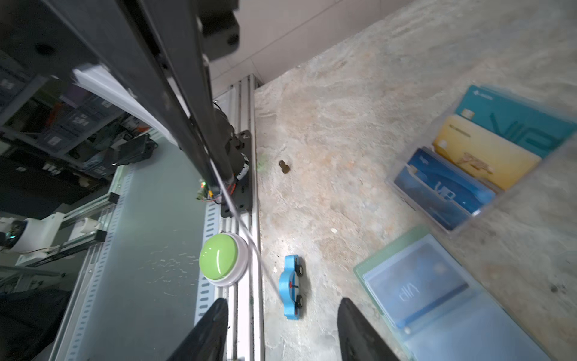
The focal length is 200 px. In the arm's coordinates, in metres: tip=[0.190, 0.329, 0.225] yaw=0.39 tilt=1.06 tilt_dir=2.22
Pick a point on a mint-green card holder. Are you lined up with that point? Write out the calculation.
Mint-green card holder: at (436, 300)
Spot straight below the gripper: (343, 317)
Offset right in the image: about 0.103 m
Offset up in the image: about 0.013 m
Image right, in the arm's axes = (cos(yaw), sin(yaw)) = (cos(0.39), sin(0.39)) = (0.925, 0.380)
Image up, in the arm's axes = (-sin(yaw), cos(yaw)) = (-0.380, 0.925)
Move = offset right * image right + offset up * image up = 0.103 * (0.925, 0.380) + 0.013 * (-0.380, 0.925) = (0.090, 0.051) m
Goal = tip + move = (0.190, 0.329) + (0.090, 0.051) = (0.280, 0.380) m
Distance to move = sqrt(0.090^2 + 0.051^2) = 0.103 m
Lined up (within 0.02 m)? 0.103 >= 0.02, so no
